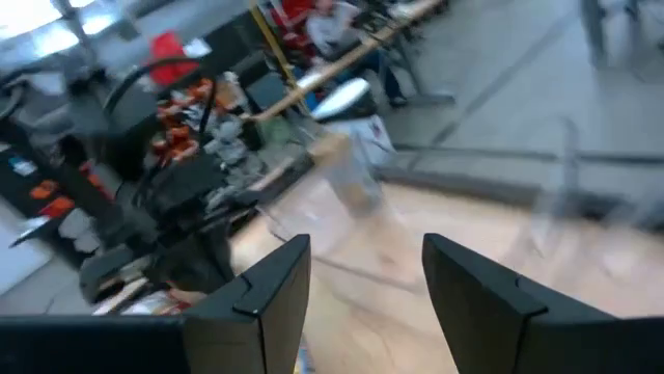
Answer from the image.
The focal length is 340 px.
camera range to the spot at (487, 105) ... 2.42 m
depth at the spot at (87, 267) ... 0.26 m
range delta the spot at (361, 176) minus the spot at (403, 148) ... -2.12 m
